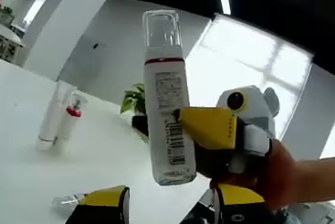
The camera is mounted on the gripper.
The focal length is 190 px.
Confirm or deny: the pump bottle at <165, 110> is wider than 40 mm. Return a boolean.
False

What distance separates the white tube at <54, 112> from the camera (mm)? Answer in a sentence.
Relative to the camera, the white tube at <54, 112> sits at a depth of 390 mm.

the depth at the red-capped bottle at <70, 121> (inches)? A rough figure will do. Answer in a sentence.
From the viewpoint of this photo, the red-capped bottle at <70, 121> is 17 in away.

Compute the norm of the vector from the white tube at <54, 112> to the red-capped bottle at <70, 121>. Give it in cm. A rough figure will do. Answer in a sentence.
The actual distance between the white tube at <54, 112> and the red-capped bottle at <70, 121> is close to 6 cm.

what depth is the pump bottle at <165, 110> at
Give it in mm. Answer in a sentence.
The estimated depth of the pump bottle at <165, 110> from the camera is 114 mm.

